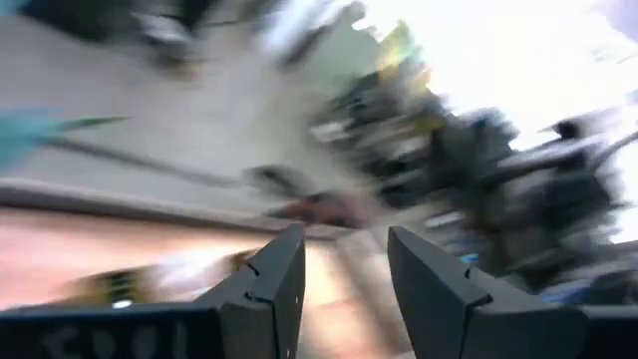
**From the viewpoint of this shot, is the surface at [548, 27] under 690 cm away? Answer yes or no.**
yes

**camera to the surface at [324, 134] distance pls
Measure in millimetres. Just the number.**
4473

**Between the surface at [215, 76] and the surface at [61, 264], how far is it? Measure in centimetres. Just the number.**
354.5

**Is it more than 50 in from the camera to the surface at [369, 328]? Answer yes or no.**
no

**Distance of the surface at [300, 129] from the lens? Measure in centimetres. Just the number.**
427.5

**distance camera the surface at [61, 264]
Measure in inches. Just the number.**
12.5

